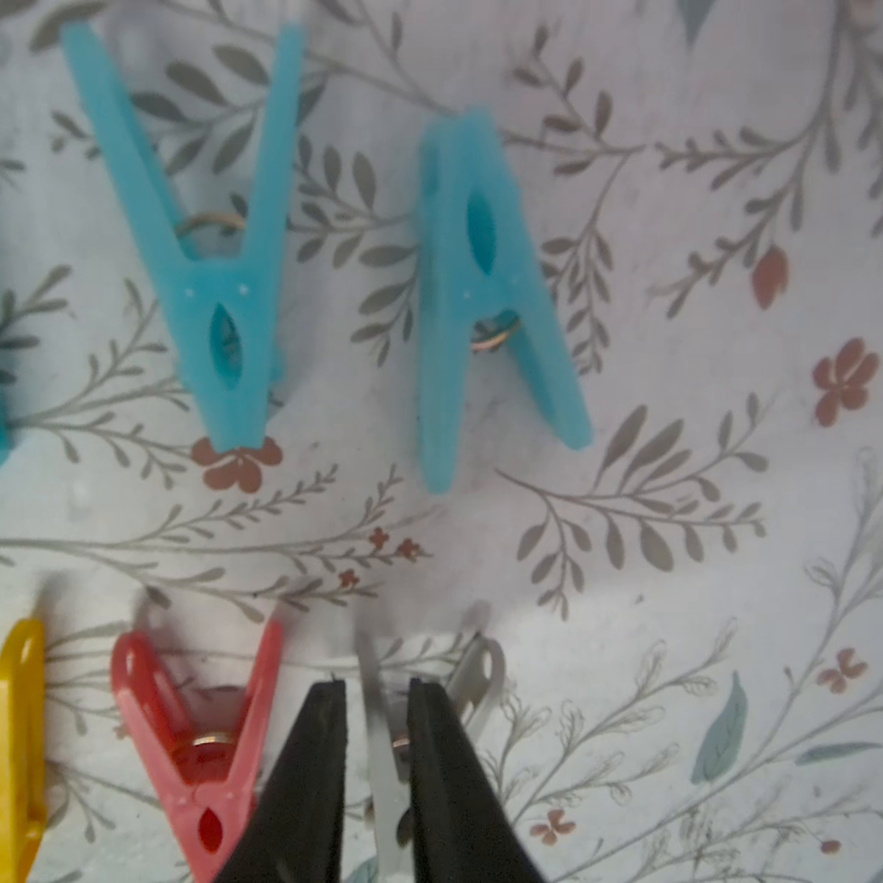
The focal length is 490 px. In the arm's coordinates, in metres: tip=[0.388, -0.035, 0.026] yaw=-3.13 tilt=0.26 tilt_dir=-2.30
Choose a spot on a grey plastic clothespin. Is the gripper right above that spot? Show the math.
Grey plastic clothespin: pixel (472, 688)
Going straight down, the gripper lands at: (372, 685)
Offset right in the image ≈ 0.022 m
Offset up in the image ≈ -0.005 m
Image right, in the arm's axes = (cos(yaw), sin(yaw)) = (cos(-3.13), sin(-3.13)) = (-1.000, -0.012)
Image up, in the arm's axes = (-sin(yaw), cos(yaw)) = (0.012, -1.000)
Move = offset right × image right + offset up × image up = 0.022 × (-1.000, -0.012) + (-0.005) × (0.012, -1.000) = (-0.022, 0.005) m
Target = tip + move = (0.388, -0.035) + (-0.022, 0.005) = (0.366, -0.030) m
Length of the move = √((-0.022)² + 0.005²) = 0.023 m
Lined up (within 0.02 m)? 0.023 ≥ 0.02, so no
